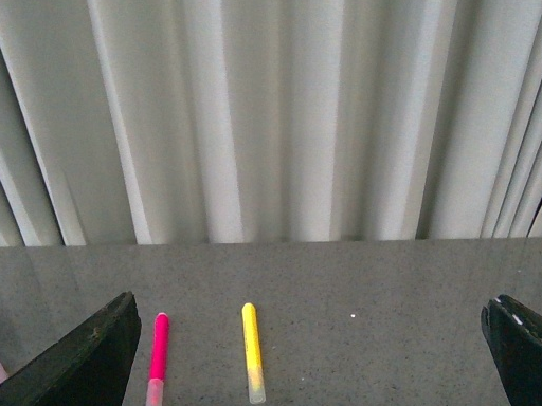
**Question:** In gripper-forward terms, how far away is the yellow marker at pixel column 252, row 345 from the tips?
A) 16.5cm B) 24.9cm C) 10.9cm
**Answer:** B

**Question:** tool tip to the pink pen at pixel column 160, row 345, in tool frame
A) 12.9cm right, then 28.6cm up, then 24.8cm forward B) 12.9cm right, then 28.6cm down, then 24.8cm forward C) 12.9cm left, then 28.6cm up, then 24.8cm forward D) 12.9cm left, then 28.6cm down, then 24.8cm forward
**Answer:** D

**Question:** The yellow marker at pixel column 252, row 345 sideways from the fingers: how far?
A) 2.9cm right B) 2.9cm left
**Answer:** B

